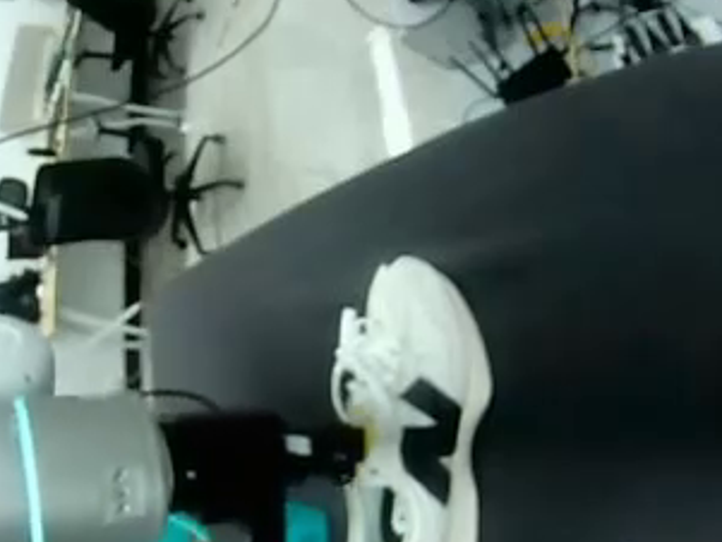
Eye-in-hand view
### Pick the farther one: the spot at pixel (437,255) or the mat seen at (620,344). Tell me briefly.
The spot at pixel (437,255).

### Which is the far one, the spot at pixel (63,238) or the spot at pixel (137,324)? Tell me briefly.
I'd go with the spot at pixel (137,324).

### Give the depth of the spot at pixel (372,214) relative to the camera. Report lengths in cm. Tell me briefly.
Roughly 55.6 cm from the viewpoint.

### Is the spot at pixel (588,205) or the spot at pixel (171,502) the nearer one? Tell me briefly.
The spot at pixel (171,502) is in front.

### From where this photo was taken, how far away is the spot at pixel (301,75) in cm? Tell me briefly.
Close to 206.5 cm.

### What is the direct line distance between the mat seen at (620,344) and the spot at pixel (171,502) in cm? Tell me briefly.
About 32.7 cm apart.

